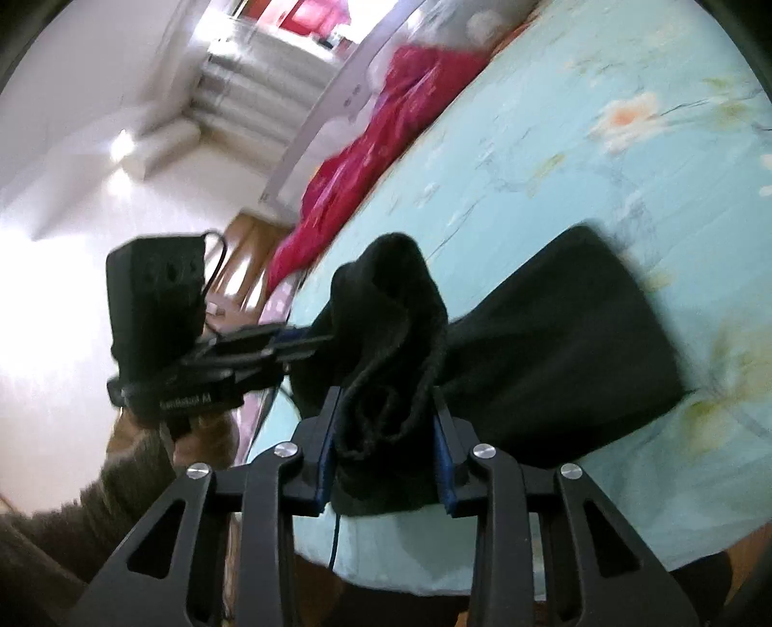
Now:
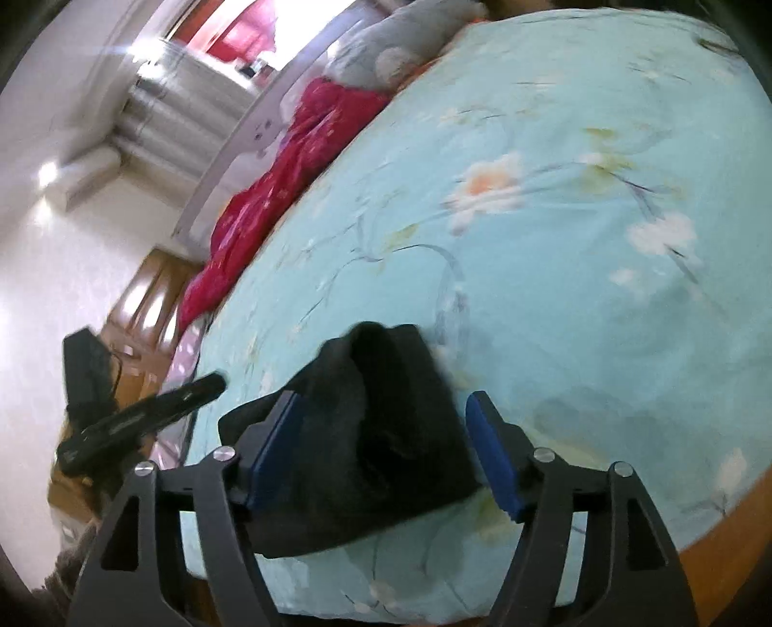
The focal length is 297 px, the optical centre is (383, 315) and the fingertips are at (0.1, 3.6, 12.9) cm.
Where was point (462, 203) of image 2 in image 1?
[609, 133]
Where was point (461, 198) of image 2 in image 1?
[606, 130]
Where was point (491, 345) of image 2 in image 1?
[682, 244]
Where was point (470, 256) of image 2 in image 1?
[636, 172]
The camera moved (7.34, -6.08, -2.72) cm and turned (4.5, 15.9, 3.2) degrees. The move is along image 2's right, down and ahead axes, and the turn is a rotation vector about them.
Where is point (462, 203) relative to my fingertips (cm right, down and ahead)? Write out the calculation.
In image 1: (609, 133)
Lens distortion: too large to triangulate
Depth by eye ~ 27.7 cm
Right of the camera ~ 8.1 cm
Down from the camera ~ -11.3 cm
From the fingertips = (right, down, depth) - fingertips = (8.1, -11.3, 27.7) - (0.1, 3.6, 12.9) = (8.0, -14.9, 14.8) cm
Would the fingertips close on that exact spot? no
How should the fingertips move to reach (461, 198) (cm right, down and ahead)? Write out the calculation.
In image 1: (606, 130)
Lens distortion: too large to triangulate
Depth by eye ~ 28.3 cm
Right of the camera ~ 8.2 cm
Down from the camera ~ -12.1 cm
From the fingertips = (right, down, depth) - fingertips = (8.2, -12.1, 28.3) - (0.1, 3.6, 12.9) = (8.1, -15.7, 15.4) cm
Would the fingertips close on that exact spot? no
